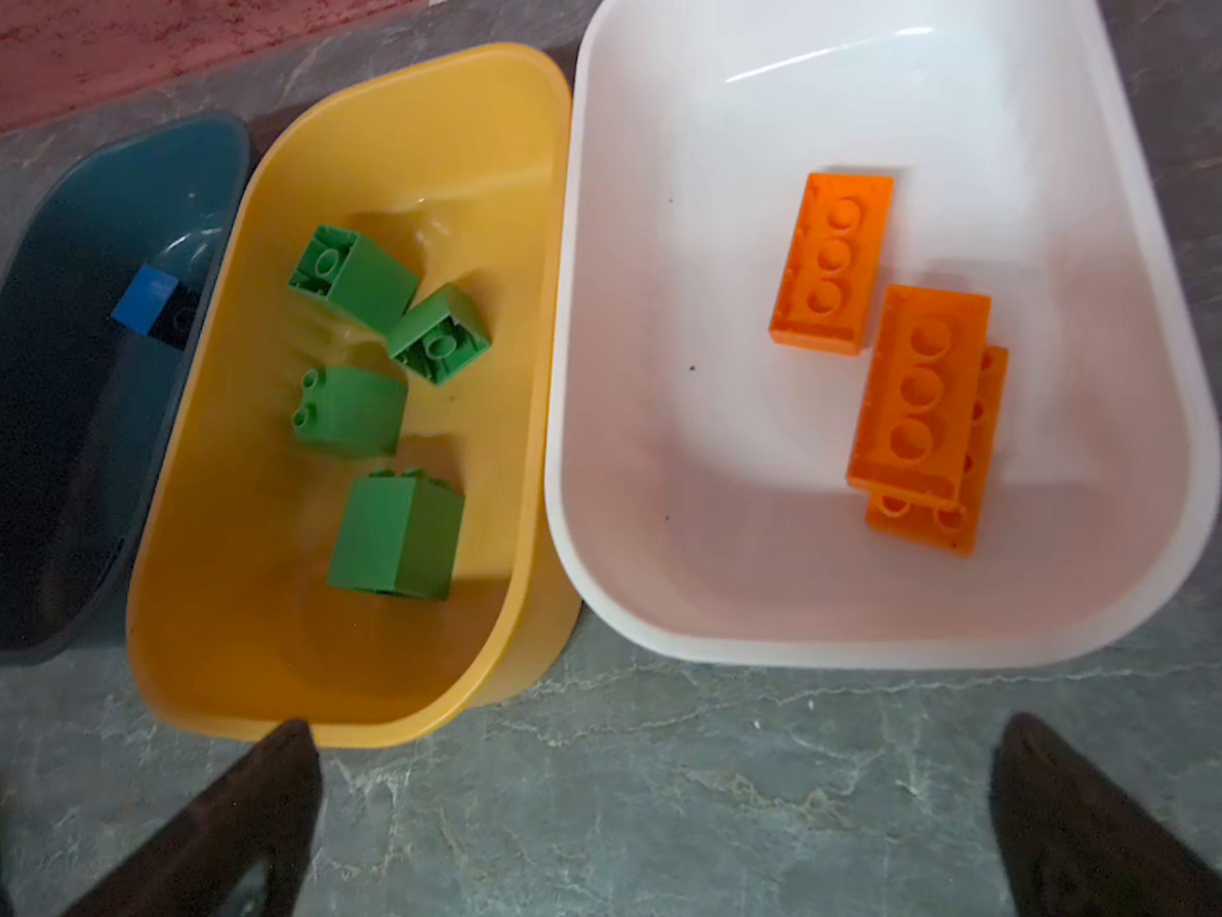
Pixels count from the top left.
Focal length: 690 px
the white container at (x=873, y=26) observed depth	282 mm
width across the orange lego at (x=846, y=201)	31 mm
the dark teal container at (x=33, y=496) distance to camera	356 mm
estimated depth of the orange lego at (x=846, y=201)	253 mm
